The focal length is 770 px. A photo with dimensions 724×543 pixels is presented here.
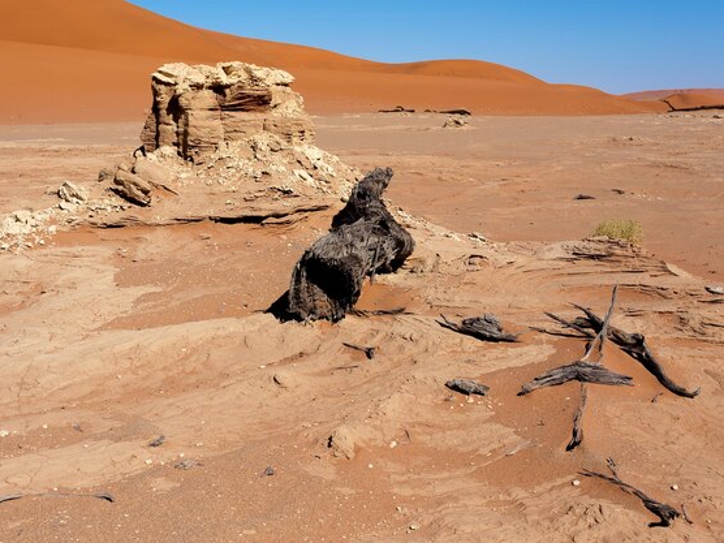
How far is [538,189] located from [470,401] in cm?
1115

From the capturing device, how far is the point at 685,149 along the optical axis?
66.7 feet

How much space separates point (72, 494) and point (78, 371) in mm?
1850

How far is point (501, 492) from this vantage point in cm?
410

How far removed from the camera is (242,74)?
9.23m

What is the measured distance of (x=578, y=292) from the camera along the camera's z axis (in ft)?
21.2

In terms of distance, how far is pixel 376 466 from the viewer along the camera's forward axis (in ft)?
14.1

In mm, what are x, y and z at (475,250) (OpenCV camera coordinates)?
(1169, -214, 7871)

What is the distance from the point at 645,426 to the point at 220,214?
5209 millimetres

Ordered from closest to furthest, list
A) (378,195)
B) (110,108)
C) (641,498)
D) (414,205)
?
(641,498) < (378,195) < (414,205) < (110,108)

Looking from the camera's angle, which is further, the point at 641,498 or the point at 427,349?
the point at 427,349

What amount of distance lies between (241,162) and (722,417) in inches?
232

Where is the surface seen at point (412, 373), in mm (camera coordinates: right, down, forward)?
(341, 692, 5223)

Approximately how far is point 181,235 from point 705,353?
17.7 feet

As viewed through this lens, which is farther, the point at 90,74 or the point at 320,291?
the point at 90,74

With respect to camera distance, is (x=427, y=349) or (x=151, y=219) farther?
(x=151, y=219)

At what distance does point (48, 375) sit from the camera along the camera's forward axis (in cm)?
572

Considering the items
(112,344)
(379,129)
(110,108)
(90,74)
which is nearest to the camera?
(112,344)

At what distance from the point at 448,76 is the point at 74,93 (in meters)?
32.7

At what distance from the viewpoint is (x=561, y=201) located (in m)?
14.2

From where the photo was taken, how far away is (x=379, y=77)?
49.2 m

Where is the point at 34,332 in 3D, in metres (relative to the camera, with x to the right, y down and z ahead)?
(-2.77, 0.52, 6.50)

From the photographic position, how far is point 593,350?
5301 millimetres
